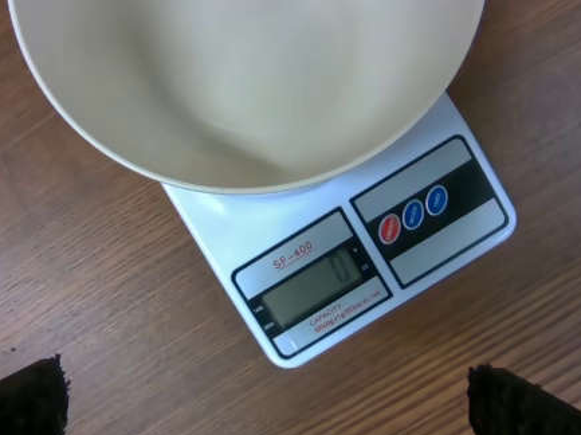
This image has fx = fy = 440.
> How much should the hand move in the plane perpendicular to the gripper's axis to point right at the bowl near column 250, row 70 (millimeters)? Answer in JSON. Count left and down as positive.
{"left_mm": 13, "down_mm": -50}
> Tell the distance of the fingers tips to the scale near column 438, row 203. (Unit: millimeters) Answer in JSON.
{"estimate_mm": 164}
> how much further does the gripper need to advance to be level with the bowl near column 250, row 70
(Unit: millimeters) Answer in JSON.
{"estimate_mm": 154}
